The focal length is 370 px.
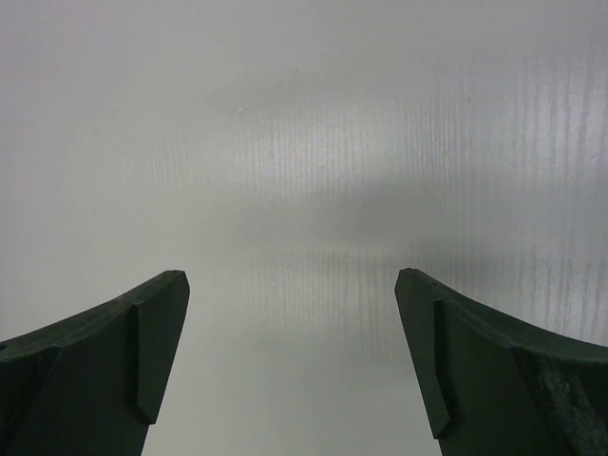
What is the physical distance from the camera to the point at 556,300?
0.185 meters

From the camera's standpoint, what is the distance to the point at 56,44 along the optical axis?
0.300 meters

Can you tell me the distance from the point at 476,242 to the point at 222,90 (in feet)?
0.596

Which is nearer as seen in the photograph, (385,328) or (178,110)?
(385,328)

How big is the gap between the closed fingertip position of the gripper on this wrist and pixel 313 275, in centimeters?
8.8

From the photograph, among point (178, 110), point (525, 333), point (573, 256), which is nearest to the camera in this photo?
point (525, 333)

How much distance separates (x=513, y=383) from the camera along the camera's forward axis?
0.068 m

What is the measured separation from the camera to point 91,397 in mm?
83

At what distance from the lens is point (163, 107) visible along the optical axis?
0.265 meters

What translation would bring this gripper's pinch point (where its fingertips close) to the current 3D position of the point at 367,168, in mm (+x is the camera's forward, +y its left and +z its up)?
(64, -41, 55)

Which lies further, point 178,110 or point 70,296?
point 70,296

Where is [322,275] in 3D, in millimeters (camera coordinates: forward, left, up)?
(233, -10, -28)

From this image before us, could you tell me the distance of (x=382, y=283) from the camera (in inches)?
8.61

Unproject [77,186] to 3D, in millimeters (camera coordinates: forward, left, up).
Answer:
(312, 193, 37)

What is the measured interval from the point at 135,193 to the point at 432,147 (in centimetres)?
21.8

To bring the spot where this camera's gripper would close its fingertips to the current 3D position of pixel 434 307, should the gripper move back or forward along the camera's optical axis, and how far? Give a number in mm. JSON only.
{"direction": "back", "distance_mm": 40}

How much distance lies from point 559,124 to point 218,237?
208 millimetres

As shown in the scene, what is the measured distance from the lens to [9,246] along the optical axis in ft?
1.185

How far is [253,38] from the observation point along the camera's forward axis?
231mm

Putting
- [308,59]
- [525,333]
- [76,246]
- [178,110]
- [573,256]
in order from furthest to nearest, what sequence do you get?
[76,246], [178,110], [308,59], [573,256], [525,333]

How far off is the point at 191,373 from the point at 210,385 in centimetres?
1.9

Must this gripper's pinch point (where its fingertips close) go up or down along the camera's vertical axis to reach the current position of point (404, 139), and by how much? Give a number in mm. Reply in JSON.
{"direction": "up", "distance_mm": 69}

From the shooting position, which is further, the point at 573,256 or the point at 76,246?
the point at 76,246

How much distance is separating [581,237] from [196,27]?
25.8 centimetres

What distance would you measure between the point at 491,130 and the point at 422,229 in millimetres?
61

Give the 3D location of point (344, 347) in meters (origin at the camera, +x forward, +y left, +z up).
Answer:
(0.234, -0.024, -0.073)

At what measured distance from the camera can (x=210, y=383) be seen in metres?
0.282
